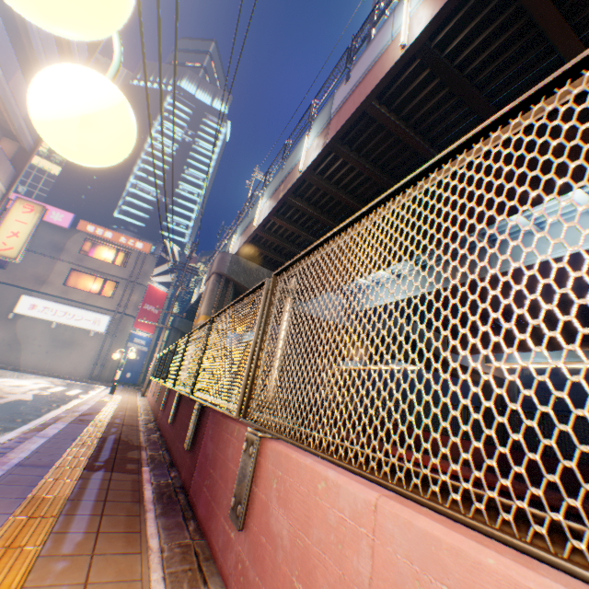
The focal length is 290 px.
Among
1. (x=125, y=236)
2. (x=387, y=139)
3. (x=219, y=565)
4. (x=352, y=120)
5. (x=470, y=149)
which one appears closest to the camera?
(x=470, y=149)

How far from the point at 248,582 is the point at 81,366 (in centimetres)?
2778

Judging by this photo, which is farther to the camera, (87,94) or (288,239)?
(288,239)

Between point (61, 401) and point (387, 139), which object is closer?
point (387, 139)

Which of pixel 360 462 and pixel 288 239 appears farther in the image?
pixel 288 239

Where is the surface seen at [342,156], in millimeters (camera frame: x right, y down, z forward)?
(1648, -4694, 10047)

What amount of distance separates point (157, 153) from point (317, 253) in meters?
69.7

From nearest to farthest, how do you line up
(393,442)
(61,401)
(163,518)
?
1. (163,518)
2. (61,401)
3. (393,442)

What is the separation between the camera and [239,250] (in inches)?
719

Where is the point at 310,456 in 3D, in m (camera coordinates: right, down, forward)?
(0.09, 0.94, 1.70)

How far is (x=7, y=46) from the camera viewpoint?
1235 cm

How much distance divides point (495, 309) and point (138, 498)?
74.1 feet

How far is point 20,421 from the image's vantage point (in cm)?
655

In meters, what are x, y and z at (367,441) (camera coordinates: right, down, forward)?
(3.73, 7.49, 15.03)

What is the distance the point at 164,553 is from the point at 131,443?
158 inches

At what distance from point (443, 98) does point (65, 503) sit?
10.9 m

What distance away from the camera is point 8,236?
15180mm

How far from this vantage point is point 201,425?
12.9 ft

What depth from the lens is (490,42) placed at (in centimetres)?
670

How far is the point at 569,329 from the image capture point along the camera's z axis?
18.8m

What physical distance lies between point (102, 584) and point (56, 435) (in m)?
4.44

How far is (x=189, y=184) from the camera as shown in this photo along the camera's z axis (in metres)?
60.9

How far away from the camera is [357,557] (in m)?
1.15
